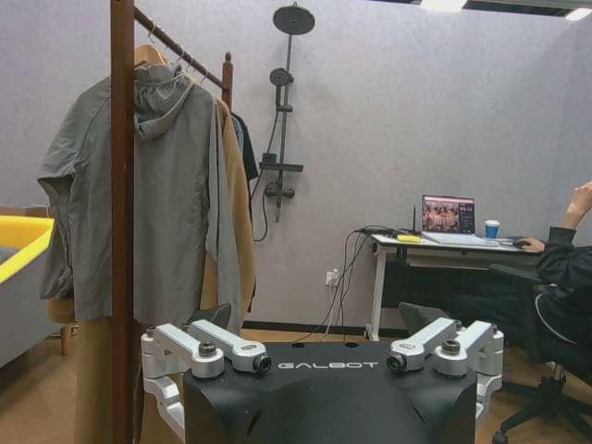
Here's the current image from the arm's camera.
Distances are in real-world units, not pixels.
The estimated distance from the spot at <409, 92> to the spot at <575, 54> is 1.07 metres.
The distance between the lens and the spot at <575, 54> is 2.29 metres.
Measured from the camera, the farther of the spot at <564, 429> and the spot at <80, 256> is the spot at <564, 429>.
